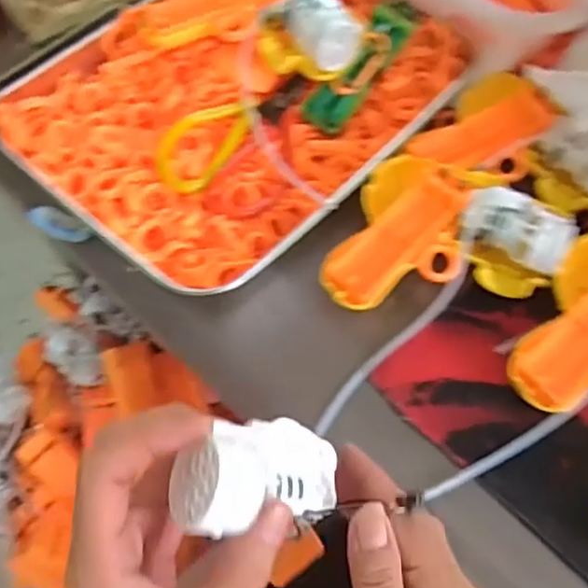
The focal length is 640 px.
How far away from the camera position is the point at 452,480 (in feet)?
1.179

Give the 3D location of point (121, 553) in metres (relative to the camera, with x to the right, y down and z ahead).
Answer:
(-0.063, 0.095, 0.236)

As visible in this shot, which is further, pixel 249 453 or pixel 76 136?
pixel 76 136

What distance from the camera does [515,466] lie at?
360mm

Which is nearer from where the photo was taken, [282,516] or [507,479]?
[282,516]

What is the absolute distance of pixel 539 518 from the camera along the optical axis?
0.346 meters

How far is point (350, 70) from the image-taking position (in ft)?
1.494

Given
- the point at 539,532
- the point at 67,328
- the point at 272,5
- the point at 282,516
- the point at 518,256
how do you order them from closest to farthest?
the point at 282,516 < the point at 539,532 < the point at 518,256 < the point at 272,5 < the point at 67,328

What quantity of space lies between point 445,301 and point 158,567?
230 millimetres

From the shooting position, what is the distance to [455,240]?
40.8 cm

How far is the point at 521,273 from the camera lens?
407mm

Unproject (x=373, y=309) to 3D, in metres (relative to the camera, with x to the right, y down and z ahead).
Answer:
(0.051, 0.010, 0.407)

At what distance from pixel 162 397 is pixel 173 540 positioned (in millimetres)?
271

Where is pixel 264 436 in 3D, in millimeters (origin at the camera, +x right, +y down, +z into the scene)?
(-12, 58, 259)

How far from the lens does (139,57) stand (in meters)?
0.490

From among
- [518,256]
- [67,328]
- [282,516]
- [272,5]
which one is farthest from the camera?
[67,328]

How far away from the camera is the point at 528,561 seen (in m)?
0.338

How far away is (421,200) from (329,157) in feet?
0.246

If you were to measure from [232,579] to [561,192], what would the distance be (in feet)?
1.124

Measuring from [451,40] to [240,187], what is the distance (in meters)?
0.206

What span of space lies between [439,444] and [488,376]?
0.054 meters

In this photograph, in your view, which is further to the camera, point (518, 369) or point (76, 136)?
point (76, 136)

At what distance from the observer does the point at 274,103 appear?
1.501 feet
